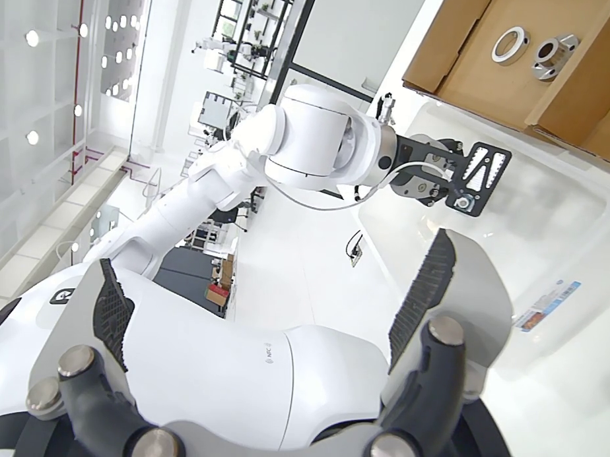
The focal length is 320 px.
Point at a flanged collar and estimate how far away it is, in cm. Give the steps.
Pixel: (552, 57)
Opposite edges: (536, 78), (566, 35)
Apparent size = √((566 - 536)² + (78 - 35)²) = 52 px
Physical size ≈ 5.5 cm
Distance = focal length · physical size / apparent size = 320 · 5.5 / 52 = 33.8 cm
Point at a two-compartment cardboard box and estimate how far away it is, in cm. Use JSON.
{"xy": [439, 57], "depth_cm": 52.6}
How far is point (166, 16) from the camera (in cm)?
590.3
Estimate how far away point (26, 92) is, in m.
5.173
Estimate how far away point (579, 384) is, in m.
0.257
